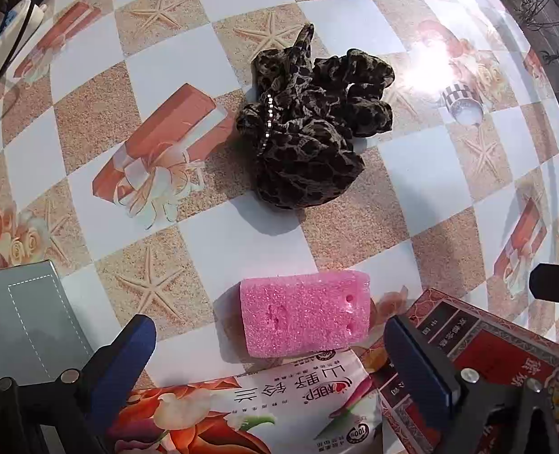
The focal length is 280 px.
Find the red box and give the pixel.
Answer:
(499, 363)

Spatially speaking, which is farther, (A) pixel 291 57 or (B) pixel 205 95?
(B) pixel 205 95

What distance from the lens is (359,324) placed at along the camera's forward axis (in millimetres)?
143

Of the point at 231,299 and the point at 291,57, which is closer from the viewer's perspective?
the point at 291,57

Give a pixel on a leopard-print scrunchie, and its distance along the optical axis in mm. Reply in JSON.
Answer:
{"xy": [312, 122], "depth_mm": 126}

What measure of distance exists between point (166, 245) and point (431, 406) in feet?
0.498

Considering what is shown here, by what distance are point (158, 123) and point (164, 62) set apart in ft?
0.151

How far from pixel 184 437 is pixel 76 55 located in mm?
266

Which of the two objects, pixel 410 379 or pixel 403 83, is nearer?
pixel 410 379

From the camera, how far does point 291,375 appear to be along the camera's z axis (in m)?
0.140

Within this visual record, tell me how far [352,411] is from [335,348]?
1.70 inches

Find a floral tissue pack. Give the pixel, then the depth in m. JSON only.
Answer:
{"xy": [258, 435], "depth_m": 0.099}

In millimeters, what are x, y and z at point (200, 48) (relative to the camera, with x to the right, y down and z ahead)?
(-51, -120, 149)

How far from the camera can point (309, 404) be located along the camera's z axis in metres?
0.109

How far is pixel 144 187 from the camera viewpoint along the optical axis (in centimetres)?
14.9

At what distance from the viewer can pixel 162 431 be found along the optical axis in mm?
101

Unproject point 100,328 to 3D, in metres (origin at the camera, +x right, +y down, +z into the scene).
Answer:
(-0.121, 0.068, 0.148)

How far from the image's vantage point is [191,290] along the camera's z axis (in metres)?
0.154

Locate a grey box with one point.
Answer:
(8, 332)

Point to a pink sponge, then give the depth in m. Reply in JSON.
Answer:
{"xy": [305, 312], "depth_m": 0.138}

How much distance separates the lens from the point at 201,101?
151mm

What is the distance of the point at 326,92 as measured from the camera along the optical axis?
0.134 m
